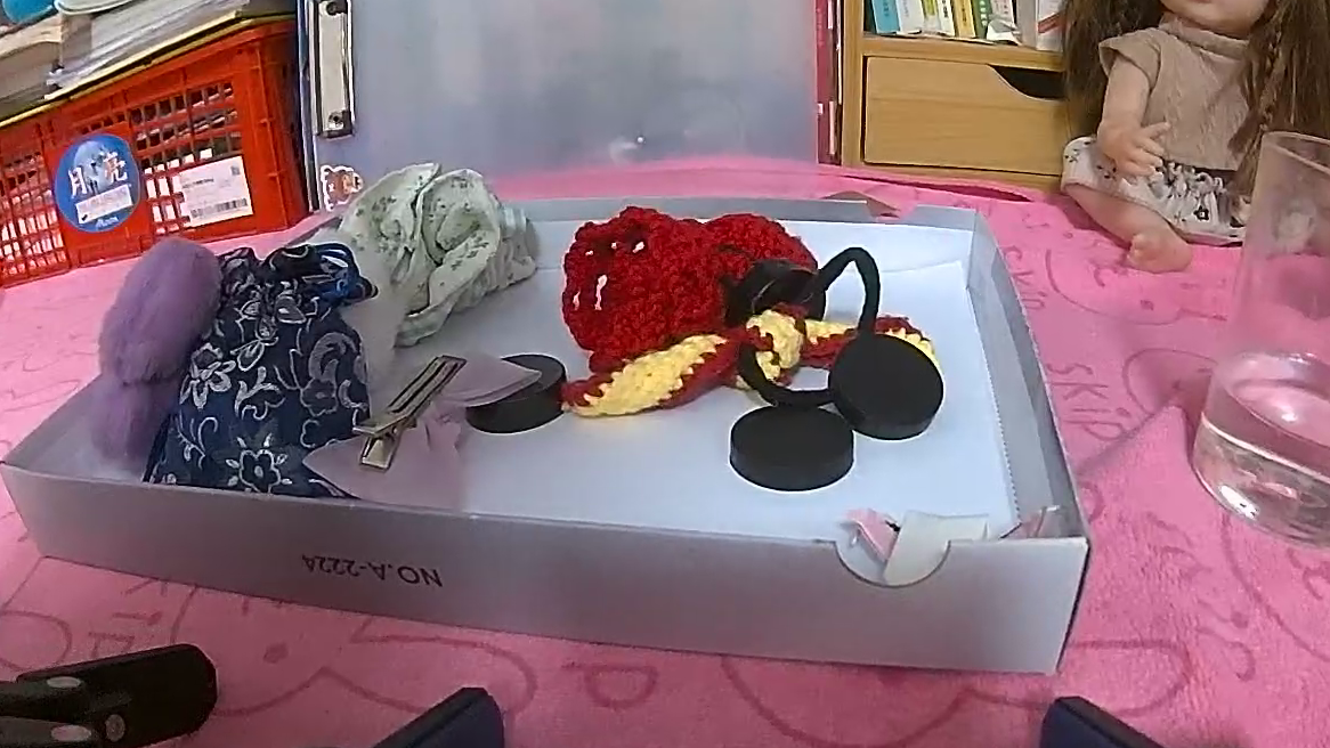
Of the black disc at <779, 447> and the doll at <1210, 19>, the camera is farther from the doll.
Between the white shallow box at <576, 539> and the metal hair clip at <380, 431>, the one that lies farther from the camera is the metal hair clip.
